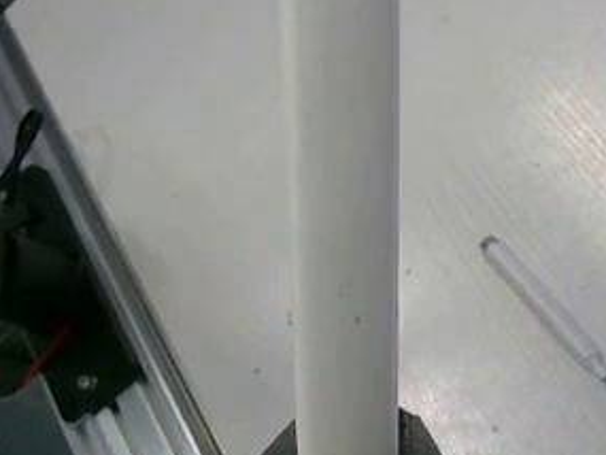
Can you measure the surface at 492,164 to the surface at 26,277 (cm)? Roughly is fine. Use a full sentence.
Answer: The surface at 26,277 lies at a distance from the surface at 492,164 of about 31 centimetres.
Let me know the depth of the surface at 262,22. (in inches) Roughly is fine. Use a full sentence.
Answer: Measured from the camera, the surface at 262,22 is 24 inches away.
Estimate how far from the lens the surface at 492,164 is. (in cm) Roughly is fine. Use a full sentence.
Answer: In camera coordinates, the surface at 492,164 has a depth of 50 centimetres.
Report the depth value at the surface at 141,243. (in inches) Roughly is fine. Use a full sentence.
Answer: In this image, the depth of the surface at 141,243 is roughly 24 inches.
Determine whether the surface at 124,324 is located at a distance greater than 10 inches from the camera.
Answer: Yes.
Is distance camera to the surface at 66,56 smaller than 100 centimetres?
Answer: Yes.
